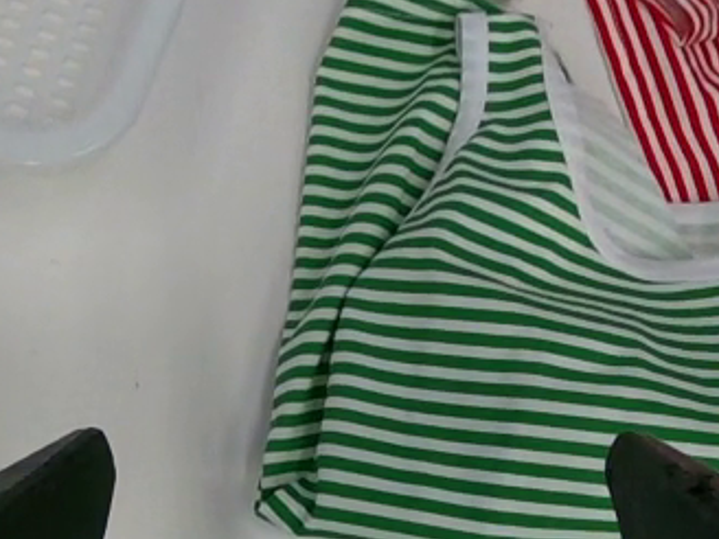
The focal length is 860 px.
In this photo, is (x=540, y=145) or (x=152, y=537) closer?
(x=152, y=537)

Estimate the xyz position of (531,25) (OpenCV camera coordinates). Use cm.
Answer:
(7.8, -10.9, 39.4)

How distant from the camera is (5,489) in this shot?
11.2 cm

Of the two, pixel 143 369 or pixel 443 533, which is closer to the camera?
pixel 443 533

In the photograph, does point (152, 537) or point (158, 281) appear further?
point (158, 281)

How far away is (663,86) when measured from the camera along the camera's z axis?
441 mm

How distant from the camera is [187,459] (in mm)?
352

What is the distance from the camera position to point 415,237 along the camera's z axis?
35.5cm

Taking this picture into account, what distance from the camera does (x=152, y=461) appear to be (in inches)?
13.75

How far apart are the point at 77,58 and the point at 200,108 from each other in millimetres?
57

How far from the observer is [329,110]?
40.0cm

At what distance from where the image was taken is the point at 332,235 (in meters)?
0.38

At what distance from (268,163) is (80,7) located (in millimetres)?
109

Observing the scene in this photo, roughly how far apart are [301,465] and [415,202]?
12.5cm

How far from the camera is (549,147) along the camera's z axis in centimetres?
36.9

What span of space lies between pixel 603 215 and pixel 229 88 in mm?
179

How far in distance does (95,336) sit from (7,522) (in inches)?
10.35

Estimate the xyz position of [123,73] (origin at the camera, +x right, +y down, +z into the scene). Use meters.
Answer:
(-0.076, -0.063, 0.285)

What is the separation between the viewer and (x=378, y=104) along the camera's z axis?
401 millimetres

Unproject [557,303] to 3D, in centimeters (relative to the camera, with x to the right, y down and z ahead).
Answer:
(8.0, 1.4, 34.2)

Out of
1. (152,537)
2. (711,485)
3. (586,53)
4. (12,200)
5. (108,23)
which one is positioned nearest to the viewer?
(711,485)

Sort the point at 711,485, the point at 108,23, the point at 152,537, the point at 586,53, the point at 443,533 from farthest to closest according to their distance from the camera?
the point at 586,53
the point at 108,23
the point at 152,537
the point at 443,533
the point at 711,485

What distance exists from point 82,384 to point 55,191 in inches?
3.35
